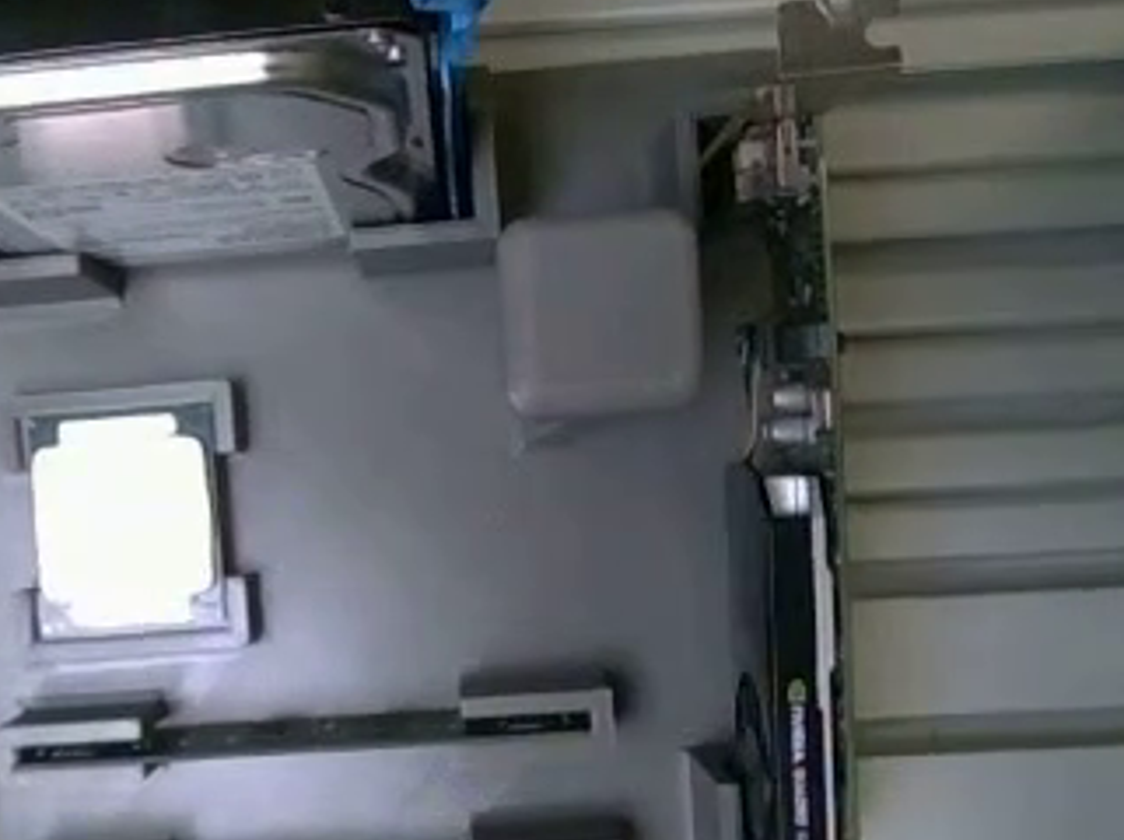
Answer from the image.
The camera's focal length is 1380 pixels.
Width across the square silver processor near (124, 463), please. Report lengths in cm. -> Around 4.5 cm, I'd say.
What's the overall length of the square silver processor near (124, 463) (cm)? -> It measures roughly 6.5 cm.
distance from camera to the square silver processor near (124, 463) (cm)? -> The depth is 32.7 cm.
